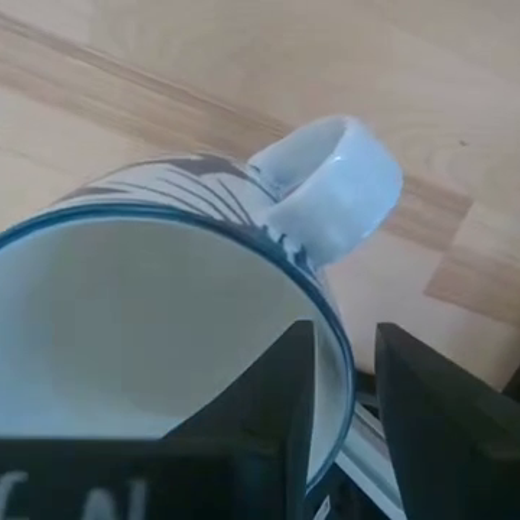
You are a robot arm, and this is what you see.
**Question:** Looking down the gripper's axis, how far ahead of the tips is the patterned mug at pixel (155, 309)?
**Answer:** approximately 1.0 centimeters

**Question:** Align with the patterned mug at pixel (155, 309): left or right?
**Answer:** left

